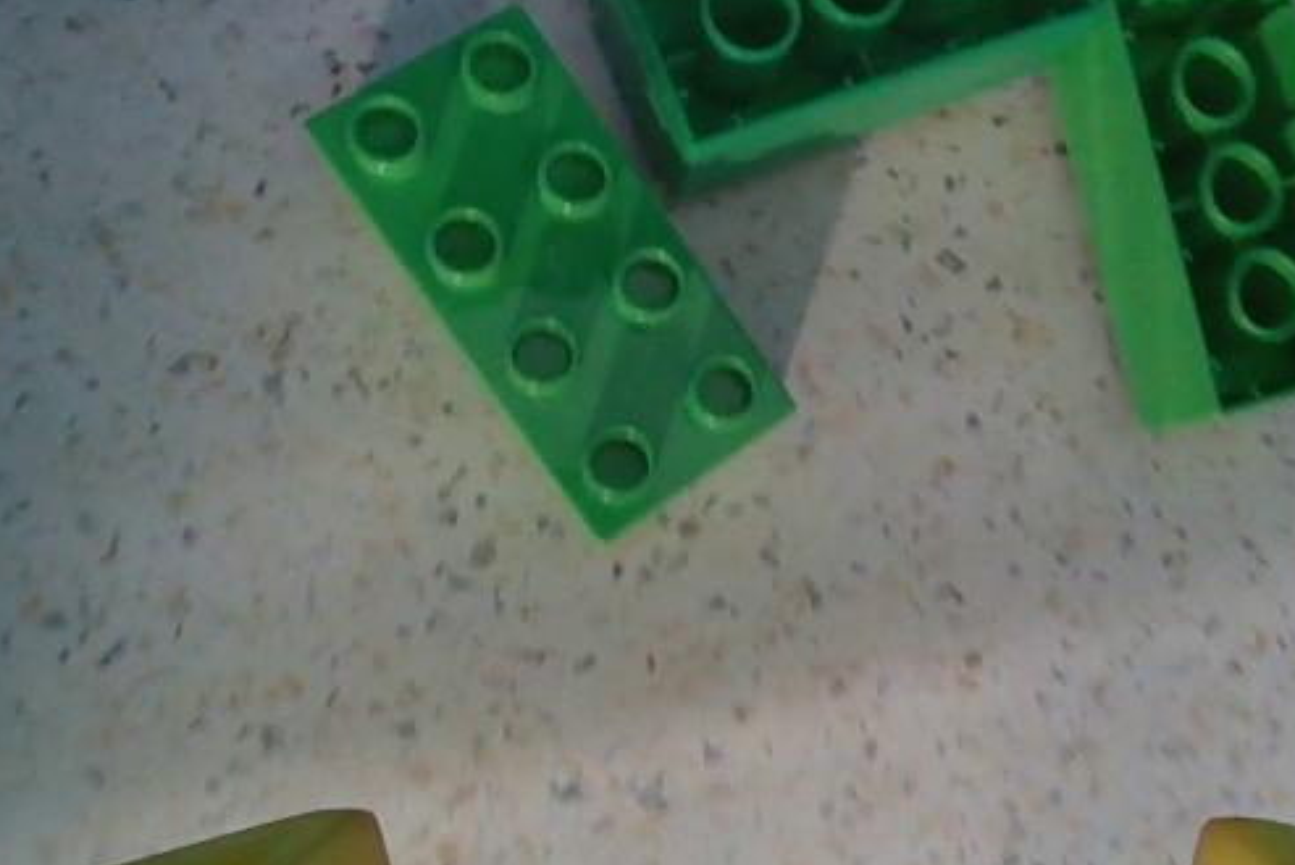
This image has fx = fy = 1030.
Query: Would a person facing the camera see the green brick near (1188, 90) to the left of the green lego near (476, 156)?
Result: yes
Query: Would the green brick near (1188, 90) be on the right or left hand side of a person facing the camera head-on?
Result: left
